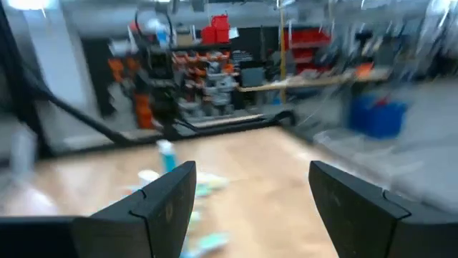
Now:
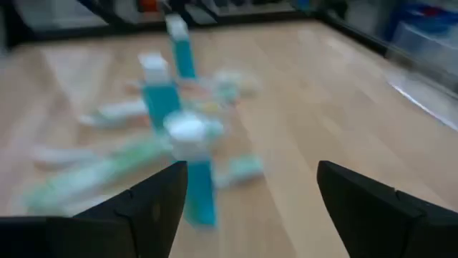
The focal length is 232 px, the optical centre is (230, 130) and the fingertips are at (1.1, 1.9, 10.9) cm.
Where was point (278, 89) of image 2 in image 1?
[240, 184]
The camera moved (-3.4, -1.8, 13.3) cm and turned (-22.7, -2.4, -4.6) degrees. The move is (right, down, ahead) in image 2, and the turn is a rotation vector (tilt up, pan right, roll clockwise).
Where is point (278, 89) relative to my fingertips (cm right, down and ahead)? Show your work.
Match in image 1: (240, 184)
Lens distortion: small
Without the rotation = (240, 184) rotated by (22.7, 2.4, 4.6) degrees = (249, 92)
Shift in x = 249 - 278 = -29 px
Pixels from centre = 249 - 230 = 19 px
Depth = (focal length * move right - pixels from centre * move ahead) / shift = (232 * (-3.4) - 19 * 13.3) / (-29) = (-788.8 - 252.7) / (-29) = -1041.5 / (-29) = 35.9 cm
Right of the camera ~ 7.6 cm
Down from the camera ~ -6.4 cm
Offset = (right, down, depth) - fingertips = (7.6, -6.4, 35.9) - (1.1, 1.9, 10.9) = (6.5, -8.3, 25.0) cm
Between the fingers? no
